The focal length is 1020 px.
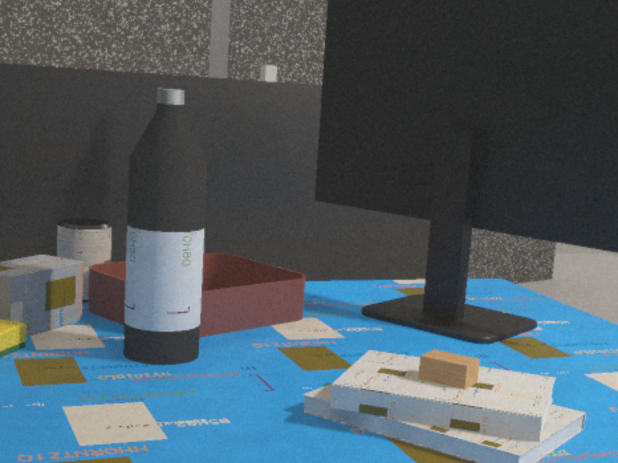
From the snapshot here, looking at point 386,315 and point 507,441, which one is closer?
point 507,441

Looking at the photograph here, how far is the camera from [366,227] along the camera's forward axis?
2.029m

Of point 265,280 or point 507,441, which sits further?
point 265,280

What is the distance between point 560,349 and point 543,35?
419 millimetres

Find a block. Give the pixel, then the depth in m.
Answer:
(448, 369), 1.019 m

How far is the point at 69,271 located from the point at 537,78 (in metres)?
0.662

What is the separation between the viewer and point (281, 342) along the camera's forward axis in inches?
51.43

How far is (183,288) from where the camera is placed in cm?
117.4

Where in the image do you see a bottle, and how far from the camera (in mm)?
(165, 239), 1155 mm

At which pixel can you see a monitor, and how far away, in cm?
[488, 126], 141.5 cm

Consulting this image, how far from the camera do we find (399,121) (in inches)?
59.37

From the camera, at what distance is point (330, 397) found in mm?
1006

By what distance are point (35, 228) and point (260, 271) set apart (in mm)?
496

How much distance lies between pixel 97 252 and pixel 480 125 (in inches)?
22.19

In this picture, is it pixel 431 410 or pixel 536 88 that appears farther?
pixel 536 88

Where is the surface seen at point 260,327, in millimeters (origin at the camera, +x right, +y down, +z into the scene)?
(-65, 129, 1378)

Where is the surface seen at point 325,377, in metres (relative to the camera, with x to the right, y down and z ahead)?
(0.019, 0.168, 1.170)

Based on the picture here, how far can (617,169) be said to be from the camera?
4.266 feet

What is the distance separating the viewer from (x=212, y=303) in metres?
1.313

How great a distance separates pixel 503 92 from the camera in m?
1.396
